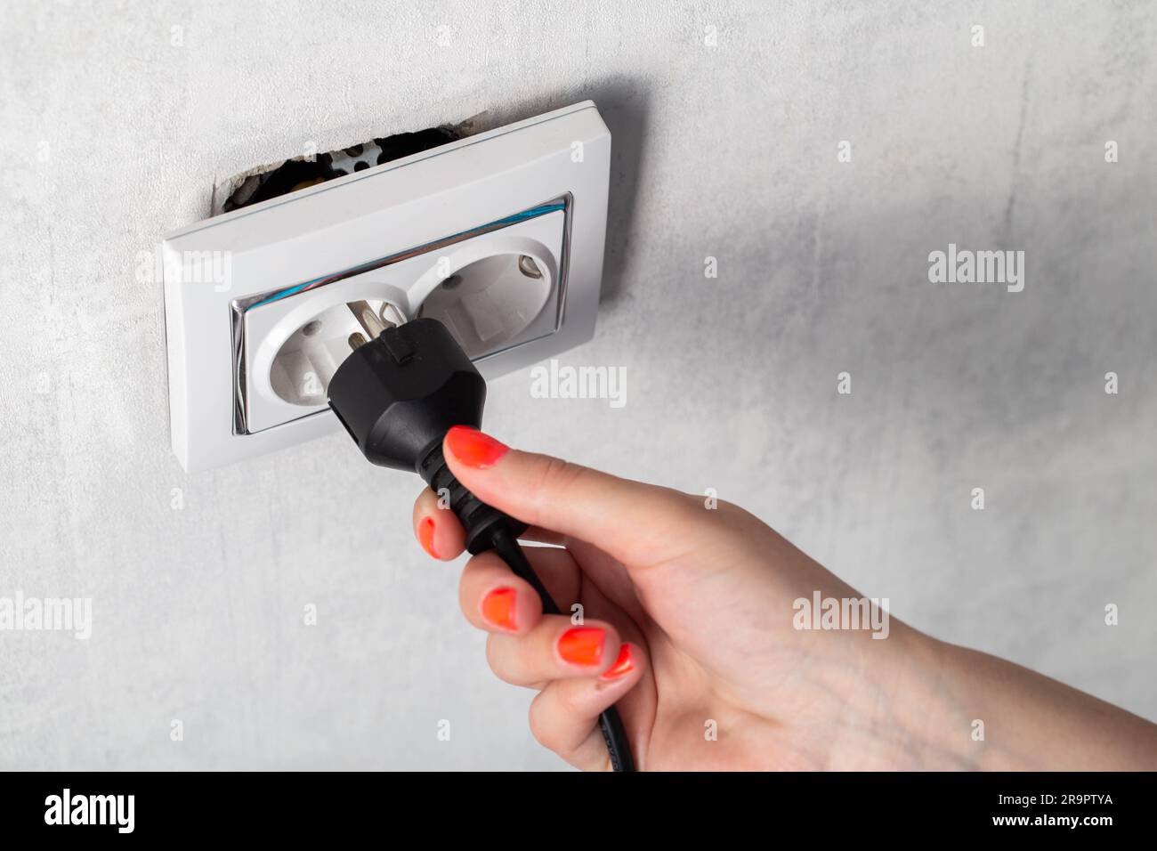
Is the spot at (2,611) further back in the scene than the double wall outlet?
yes
Is the empty socket hole at (489,301) further back in the scene than the spot at (290,629)?
no
Tell me the distance between the double wall outlet at (388,264) and the empty socket hole at (489,301). A rough figure will do.
2 inches
I want to know how far the spot at (980,4) is from the camera. A rough figure will do.
22 inches
Find the real distance, not the image one, between the spot at (290,629) and the spot at (980,4). A rough figure will do.
13 inches
depth of the spot at (944,716)
A rough figure will do.
23 inches
